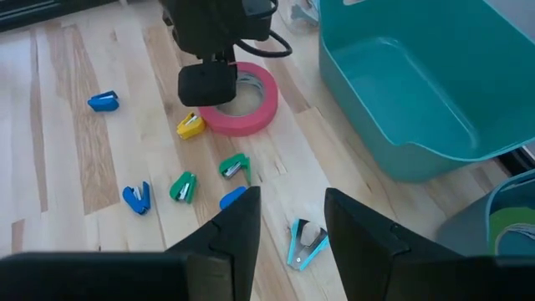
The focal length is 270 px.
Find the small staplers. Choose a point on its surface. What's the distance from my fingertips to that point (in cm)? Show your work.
Where the fingertips would meet: pixel (294, 197), depth ~ 10.9 cm
Small staplers: pixel (181, 187), depth ~ 34.3 cm
Ahead = object depth - fingertip depth = 34.3 - 10.9 = 23.4 cm
Right of the fingertips ~ -12.0 cm
Down from the fingertips ~ 2.7 cm
Straight-line distance = sqrt(ahead**2 + right**2 + down**2) = sqrt(23.4**2 + (-12.0)**2 + 2.7**2) = 26.4 cm
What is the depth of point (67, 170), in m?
0.372
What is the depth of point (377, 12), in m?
0.413
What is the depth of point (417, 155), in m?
0.267
